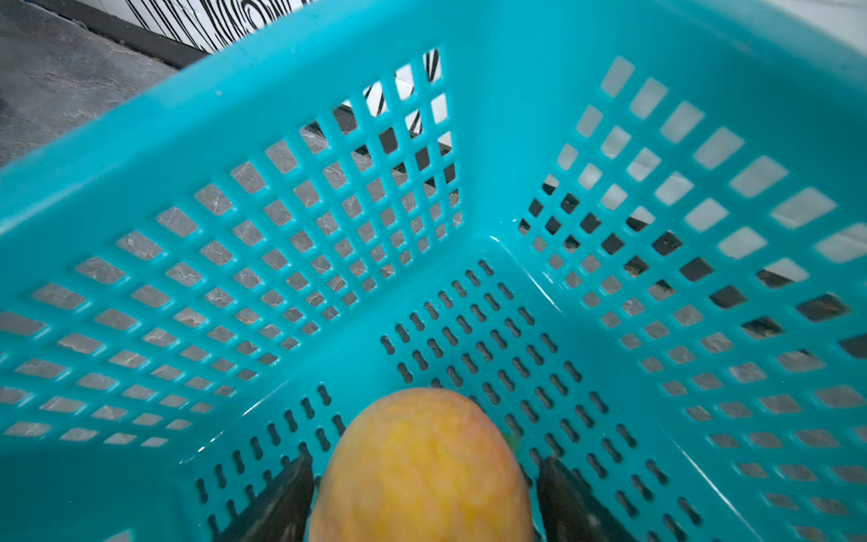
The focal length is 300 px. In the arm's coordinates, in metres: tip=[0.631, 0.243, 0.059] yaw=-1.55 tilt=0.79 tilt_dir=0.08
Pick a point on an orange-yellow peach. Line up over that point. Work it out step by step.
Orange-yellow peach: pixel (422, 470)
Spot straight below the gripper: (426, 442)
Gap right in the picture ≈ 0.000 m
Gap up in the picture ≈ -0.003 m
Picture right, in the arm's axes = (cos(yaw), sin(yaw)) = (cos(-1.55), sin(-1.55)) = (0.021, -1.000)
Picture up, in the arm's axes = (-sin(yaw), cos(yaw)) = (1.000, 0.021)
Move = gap right × picture right + gap up × picture up = 0.000 × (0.021, -1.000) + (-0.003) × (1.000, 0.021) = (-0.003, 0.000) m
Goal = tip + move = (0.631, 0.243) + (-0.003, 0.000) = (0.628, 0.243) m
Distance to move = √((-0.003)² + 0.000²) = 0.003 m
Lined up already (within 0.02 m)? 0.003 < 0.02, so yes
